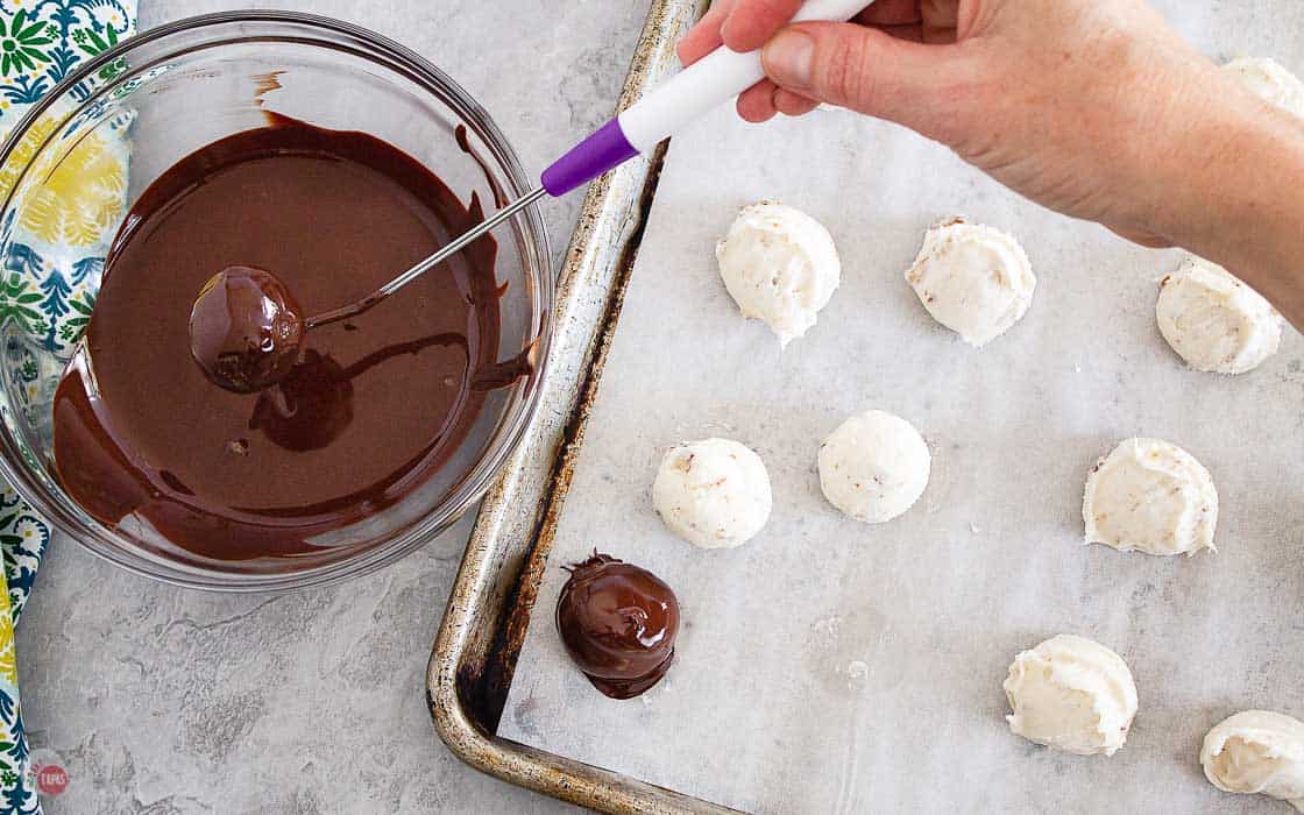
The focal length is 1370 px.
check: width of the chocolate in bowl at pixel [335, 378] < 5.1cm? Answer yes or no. No
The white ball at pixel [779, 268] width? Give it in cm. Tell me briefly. About 3.1cm, judging by the image.
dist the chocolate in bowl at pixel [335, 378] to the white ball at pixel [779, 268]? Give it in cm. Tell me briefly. 12.0cm or so.
